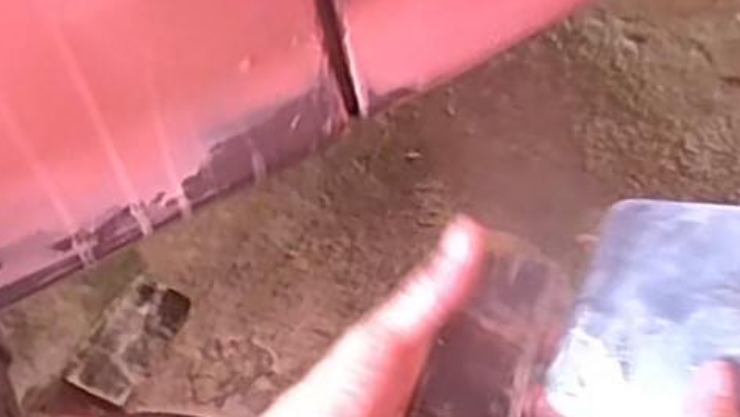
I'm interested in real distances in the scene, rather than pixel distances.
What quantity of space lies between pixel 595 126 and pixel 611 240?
59.0 cm

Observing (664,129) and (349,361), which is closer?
(349,361)

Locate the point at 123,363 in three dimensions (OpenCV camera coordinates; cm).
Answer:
(-22.4, 14.2, 90.8)

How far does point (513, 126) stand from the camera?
104.1 cm

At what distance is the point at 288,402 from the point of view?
42.0 cm

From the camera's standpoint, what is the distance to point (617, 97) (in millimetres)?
1056

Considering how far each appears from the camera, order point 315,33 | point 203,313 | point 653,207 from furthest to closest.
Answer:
point 203,313 > point 653,207 > point 315,33

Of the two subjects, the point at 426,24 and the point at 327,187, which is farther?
the point at 327,187

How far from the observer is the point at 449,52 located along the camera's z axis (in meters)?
0.42

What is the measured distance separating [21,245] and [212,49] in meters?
0.12

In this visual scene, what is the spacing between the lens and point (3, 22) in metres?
0.29

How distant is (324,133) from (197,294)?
22.68 inches

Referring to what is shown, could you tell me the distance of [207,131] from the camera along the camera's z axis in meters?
0.39

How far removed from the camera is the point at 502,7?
408 millimetres

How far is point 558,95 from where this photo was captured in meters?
1.06

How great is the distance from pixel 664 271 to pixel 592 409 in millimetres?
74

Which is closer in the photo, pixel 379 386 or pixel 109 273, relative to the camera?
pixel 379 386

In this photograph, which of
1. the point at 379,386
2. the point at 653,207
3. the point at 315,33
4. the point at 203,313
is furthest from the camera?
the point at 203,313

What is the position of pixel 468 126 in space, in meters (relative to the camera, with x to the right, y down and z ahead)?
(0.105, -0.087, 1.042)

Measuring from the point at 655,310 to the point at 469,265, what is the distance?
0.10 m

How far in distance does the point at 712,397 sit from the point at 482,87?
698mm

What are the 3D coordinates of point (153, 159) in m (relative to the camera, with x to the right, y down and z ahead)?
(-0.085, -0.019, 0.391)

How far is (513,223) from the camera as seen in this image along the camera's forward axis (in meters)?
0.99
